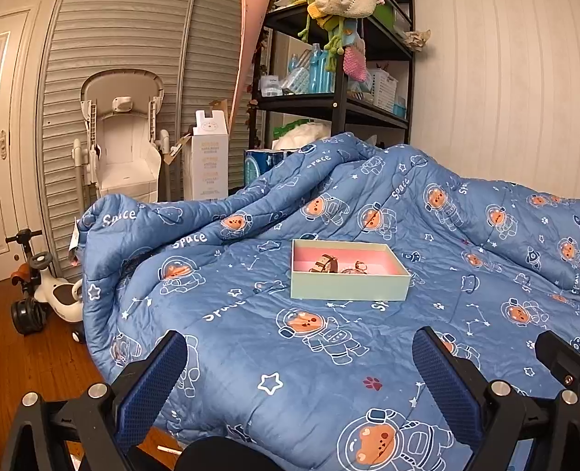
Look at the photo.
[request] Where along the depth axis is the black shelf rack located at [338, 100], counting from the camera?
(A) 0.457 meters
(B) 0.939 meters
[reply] (B)
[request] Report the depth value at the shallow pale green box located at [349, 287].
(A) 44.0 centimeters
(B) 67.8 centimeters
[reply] (A)
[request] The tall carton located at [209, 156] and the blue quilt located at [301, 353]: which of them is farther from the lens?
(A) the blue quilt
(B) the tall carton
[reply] (B)
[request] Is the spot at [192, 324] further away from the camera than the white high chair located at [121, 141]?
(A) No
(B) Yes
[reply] (A)
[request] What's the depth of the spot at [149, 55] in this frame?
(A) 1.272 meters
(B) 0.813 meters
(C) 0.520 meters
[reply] (A)
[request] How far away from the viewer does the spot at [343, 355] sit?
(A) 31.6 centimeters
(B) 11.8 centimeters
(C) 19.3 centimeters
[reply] (A)
